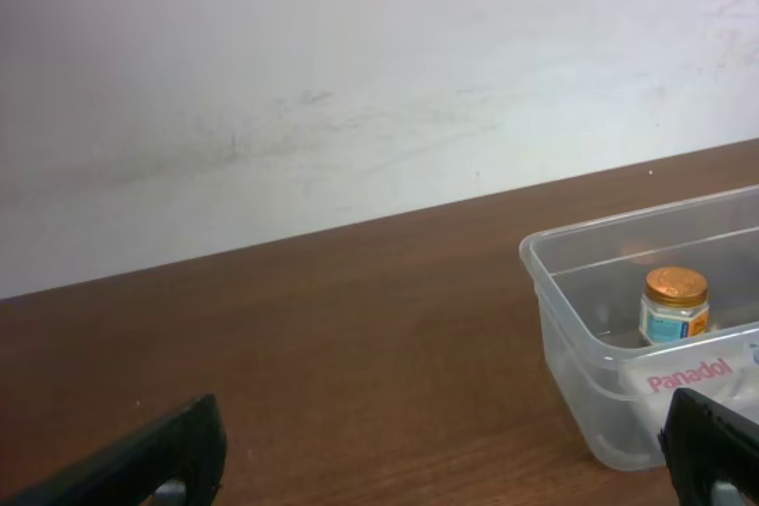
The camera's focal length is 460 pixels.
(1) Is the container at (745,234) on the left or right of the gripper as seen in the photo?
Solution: I'm going with right.
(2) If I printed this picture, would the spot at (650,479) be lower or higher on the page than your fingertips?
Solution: The spot at (650,479) is lower in the picture.
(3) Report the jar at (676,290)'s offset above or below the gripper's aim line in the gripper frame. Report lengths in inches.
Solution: Move the gripper 3.4 in down.
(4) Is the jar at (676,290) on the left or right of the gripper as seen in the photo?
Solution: I'm going with right.
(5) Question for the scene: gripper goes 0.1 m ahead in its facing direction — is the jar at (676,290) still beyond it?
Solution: yes
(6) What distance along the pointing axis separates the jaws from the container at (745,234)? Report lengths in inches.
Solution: About 9.3 in, forward only.
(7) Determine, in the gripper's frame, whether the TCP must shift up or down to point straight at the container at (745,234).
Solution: It's down.
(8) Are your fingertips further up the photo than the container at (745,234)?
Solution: No.
